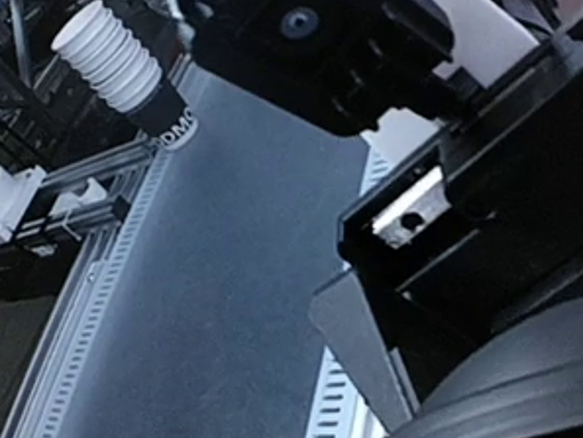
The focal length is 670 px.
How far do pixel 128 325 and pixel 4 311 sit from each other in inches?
13.05

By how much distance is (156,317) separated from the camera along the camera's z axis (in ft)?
2.30

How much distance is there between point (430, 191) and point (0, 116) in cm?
367.6

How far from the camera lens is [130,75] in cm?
82.4

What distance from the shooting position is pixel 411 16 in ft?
0.42

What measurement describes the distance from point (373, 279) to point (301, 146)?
0.58 meters

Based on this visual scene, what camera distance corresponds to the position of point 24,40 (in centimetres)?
363.2

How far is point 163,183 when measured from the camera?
0.87 meters

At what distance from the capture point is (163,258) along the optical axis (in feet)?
2.49

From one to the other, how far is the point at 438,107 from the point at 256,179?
1.943 feet

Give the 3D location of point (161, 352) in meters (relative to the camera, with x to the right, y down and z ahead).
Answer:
(-0.131, 0.134, 0.657)

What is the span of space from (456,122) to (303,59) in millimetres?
54

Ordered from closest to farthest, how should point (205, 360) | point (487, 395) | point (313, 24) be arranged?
1. point (487, 395)
2. point (313, 24)
3. point (205, 360)

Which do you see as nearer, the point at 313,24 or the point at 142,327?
the point at 313,24

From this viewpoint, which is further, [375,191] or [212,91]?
[212,91]

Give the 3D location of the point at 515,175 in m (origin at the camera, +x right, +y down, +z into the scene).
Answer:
(0.052, -0.010, 0.148)

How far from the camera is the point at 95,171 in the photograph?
97.9cm

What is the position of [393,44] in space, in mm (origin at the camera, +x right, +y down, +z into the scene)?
(21, -36, 131)

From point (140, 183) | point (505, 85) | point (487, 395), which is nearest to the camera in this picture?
point (487, 395)

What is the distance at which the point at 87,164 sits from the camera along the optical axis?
1003 millimetres

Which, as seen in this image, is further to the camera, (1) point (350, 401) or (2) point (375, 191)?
(1) point (350, 401)

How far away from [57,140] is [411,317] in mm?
3251

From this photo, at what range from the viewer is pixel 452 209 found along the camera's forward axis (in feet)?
0.54
